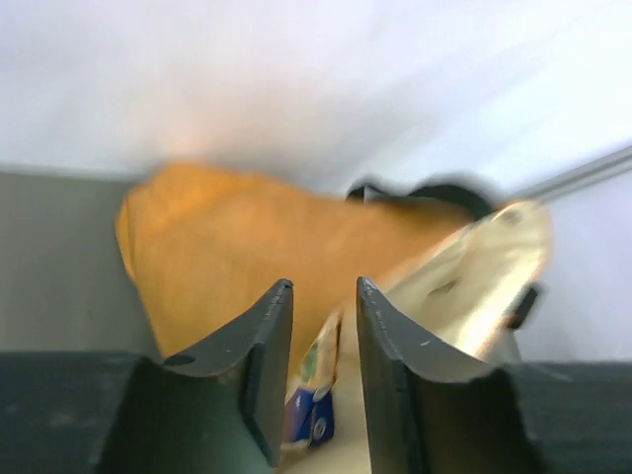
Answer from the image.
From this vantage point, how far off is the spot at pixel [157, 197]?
around 322 mm
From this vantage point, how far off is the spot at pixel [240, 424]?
around 63 mm
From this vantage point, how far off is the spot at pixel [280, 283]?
around 139 mm
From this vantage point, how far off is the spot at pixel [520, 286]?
around 277 mm
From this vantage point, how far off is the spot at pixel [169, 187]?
around 334 mm
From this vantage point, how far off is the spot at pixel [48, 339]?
around 311 mm
